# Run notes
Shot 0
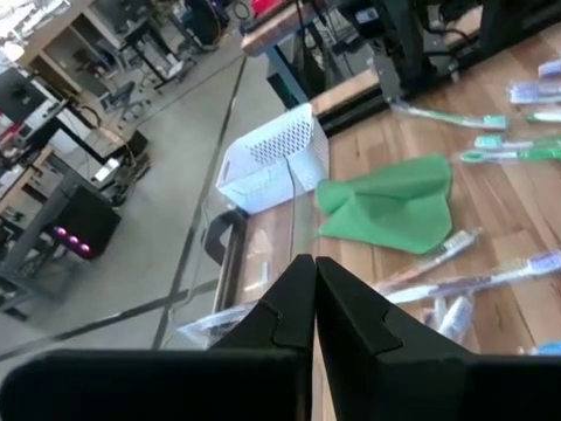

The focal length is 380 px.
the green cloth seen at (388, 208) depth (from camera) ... 510 millimetres
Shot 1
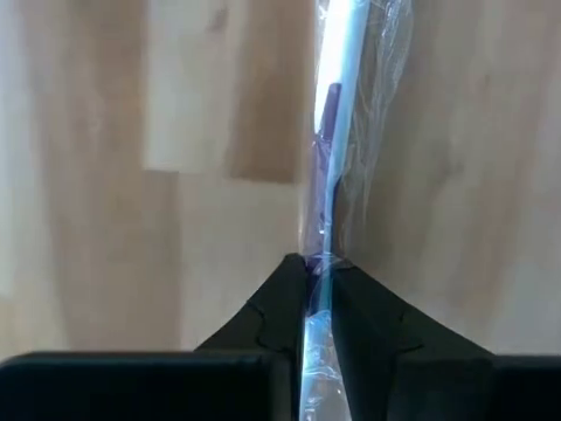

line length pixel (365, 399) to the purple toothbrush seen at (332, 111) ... 65 millimetres
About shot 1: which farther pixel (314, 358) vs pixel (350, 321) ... pixel (314, 358)
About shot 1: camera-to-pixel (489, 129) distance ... 92 millimetres
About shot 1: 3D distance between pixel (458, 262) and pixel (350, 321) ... 42 millimetres
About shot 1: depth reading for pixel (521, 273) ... 99 millimetres
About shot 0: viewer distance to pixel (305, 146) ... 602 millimetres
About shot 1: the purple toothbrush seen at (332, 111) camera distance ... 95 millimetres
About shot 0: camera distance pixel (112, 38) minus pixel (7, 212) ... 2228 millimetres
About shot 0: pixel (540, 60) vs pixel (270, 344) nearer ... pixel (270, 344)
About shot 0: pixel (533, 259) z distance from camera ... 372 millimetres
